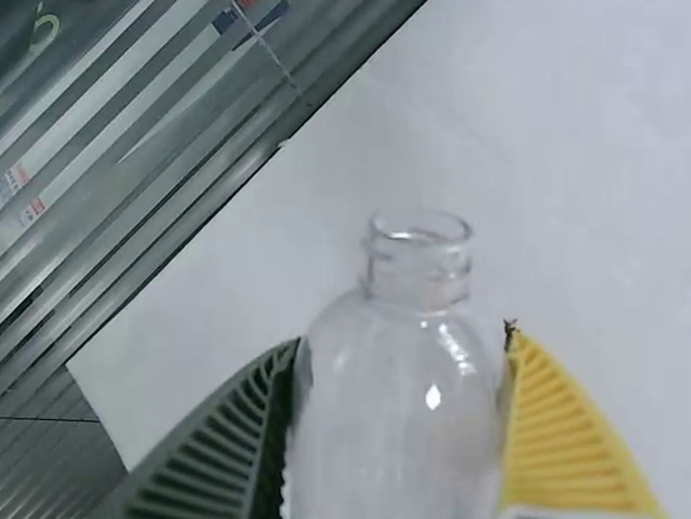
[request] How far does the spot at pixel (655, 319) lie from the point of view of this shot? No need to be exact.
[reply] 27 cm
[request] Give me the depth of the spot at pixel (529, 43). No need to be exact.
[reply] 33 cm
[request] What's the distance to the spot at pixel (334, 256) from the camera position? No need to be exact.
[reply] 33 cm
